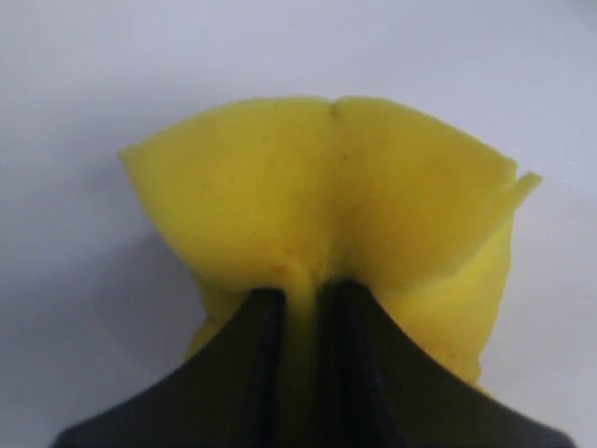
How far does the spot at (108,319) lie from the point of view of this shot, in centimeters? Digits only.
15.9
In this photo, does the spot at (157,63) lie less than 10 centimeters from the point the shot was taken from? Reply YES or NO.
NO.
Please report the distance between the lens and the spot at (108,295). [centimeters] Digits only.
16.1
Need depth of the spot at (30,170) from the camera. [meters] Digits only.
0.171
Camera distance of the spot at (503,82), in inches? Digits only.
6.4
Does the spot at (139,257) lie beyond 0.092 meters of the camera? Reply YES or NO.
YES.
